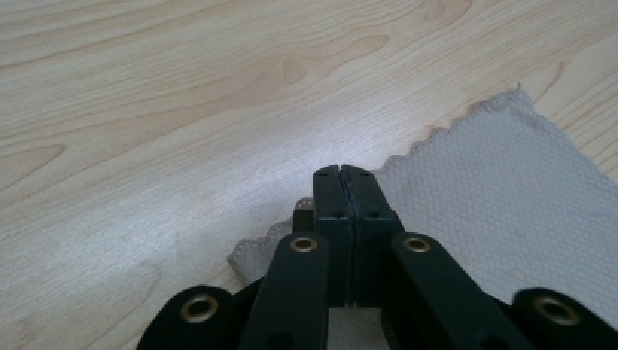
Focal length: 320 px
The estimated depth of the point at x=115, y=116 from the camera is 5.5 in.
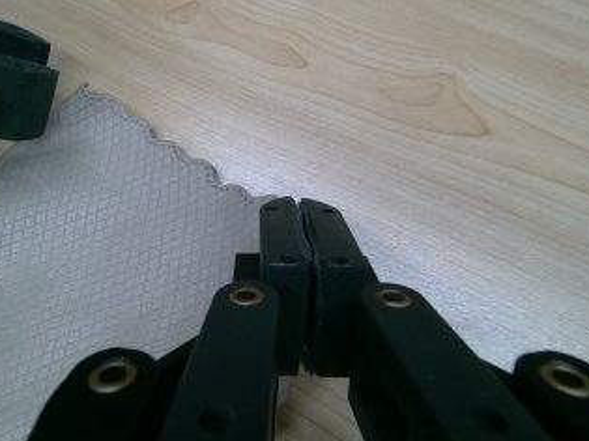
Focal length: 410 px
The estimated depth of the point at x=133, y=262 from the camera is 4.8 in.
